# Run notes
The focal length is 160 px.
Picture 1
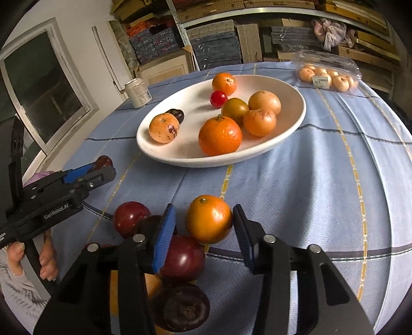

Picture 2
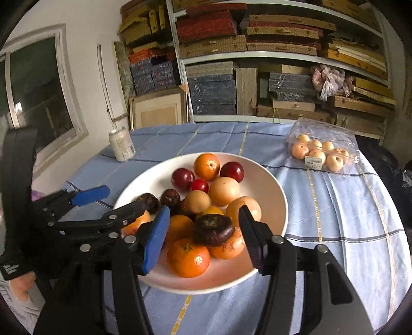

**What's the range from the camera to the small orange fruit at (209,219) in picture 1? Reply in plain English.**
That's 9.9 centimetres.

